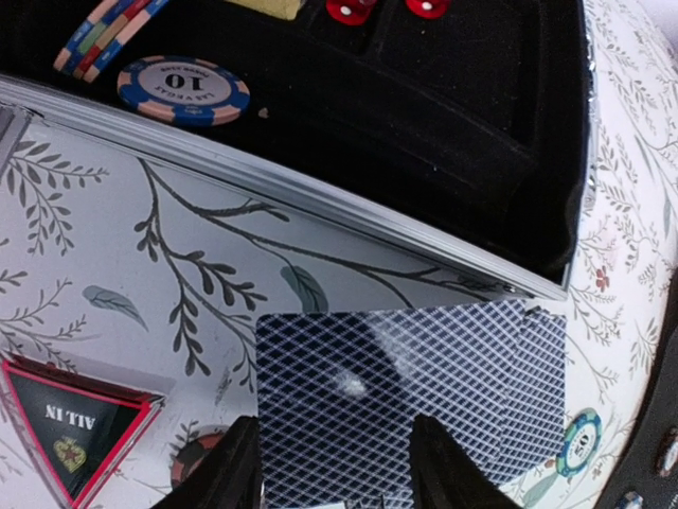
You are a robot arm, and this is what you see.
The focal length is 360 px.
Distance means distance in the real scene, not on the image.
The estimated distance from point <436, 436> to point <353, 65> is eleven centimetres.
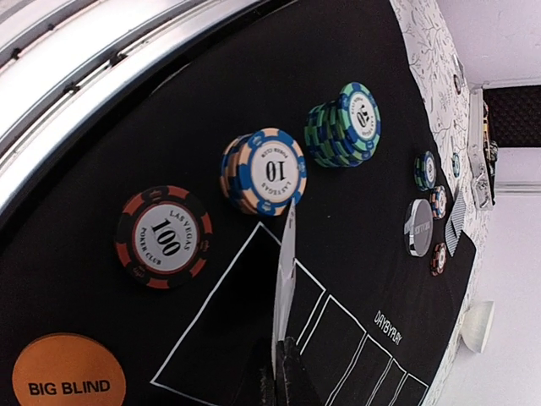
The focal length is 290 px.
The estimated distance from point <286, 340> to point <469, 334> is sixty-one centimetres.
